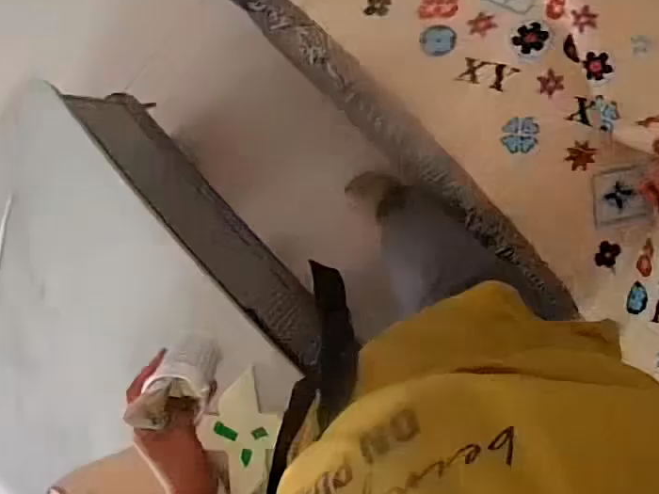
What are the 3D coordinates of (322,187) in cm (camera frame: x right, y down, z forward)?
(-1.5, -13.0, 127.1)

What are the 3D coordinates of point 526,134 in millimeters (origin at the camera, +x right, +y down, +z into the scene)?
(286, -166, 804)

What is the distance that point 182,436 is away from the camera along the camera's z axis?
0.518 metres

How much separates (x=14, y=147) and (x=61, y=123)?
0.381 feet

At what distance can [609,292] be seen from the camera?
0.794 m

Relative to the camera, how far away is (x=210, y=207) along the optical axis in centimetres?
110.1

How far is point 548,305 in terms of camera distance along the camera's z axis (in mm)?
841

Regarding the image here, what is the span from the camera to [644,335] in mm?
807

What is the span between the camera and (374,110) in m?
0.863

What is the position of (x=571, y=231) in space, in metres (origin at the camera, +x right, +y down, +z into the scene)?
(0.355, -0.022, 0.803)

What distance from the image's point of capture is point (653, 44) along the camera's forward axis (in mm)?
705

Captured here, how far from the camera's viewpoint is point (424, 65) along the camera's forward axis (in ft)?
2.736

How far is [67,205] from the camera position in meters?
0.881
